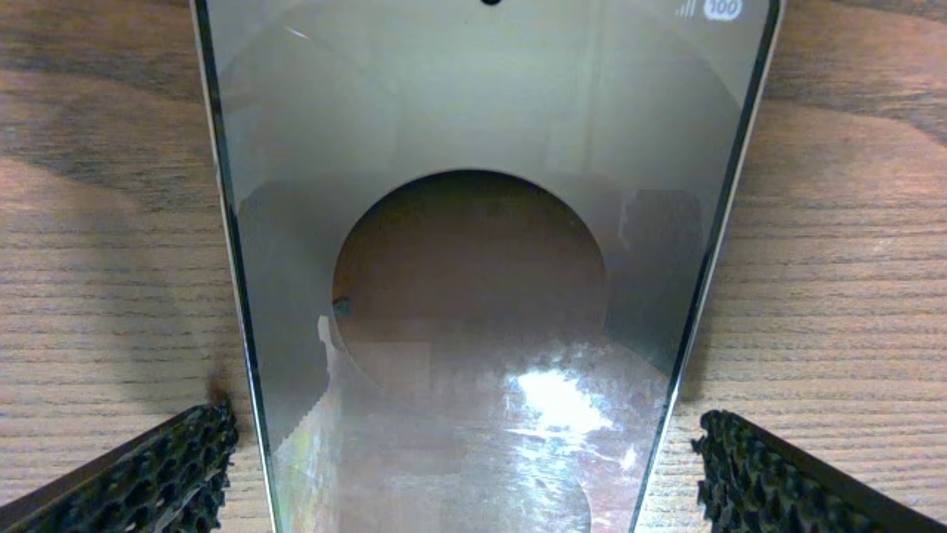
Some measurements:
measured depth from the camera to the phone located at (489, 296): 87 millimeters
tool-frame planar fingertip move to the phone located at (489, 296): 3 millimeters to the right, then 29 millimeters up
